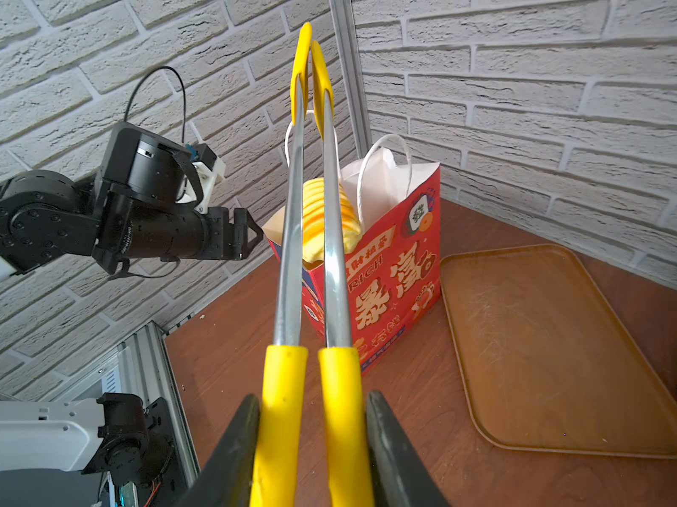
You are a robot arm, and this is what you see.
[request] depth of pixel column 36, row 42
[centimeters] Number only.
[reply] 38.1
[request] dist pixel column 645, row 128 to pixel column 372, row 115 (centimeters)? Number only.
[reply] 53.1
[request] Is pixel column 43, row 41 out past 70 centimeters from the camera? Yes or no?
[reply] No.
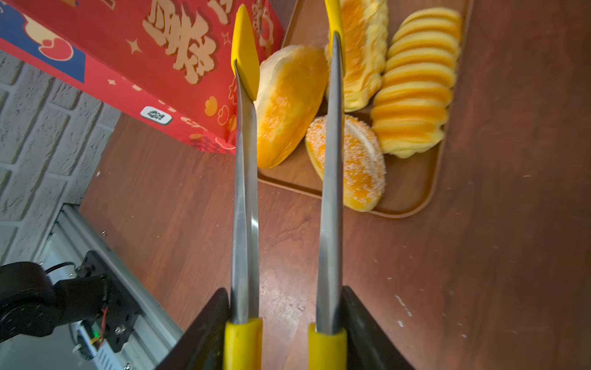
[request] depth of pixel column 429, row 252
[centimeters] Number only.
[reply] 19.3
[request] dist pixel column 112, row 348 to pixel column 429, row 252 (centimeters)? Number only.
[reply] 46.0
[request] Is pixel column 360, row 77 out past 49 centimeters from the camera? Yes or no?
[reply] No.
